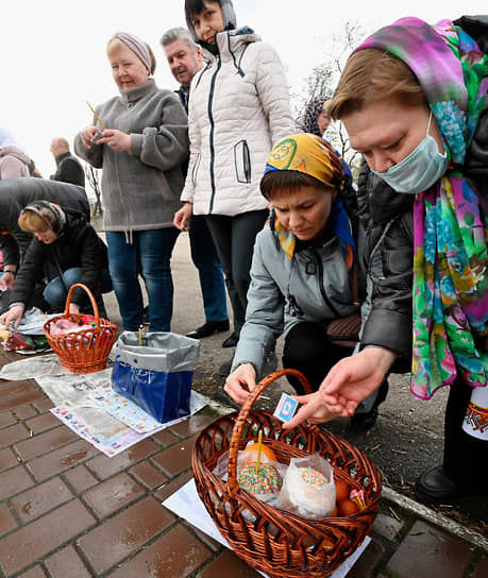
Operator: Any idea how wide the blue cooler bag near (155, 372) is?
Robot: Approx. 1.1 feet
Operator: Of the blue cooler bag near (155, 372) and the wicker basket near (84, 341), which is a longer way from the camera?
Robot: The wicker basket
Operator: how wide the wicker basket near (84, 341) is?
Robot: Approx. 1.2 feet
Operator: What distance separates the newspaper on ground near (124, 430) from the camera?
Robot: Approx. 5.5 feet
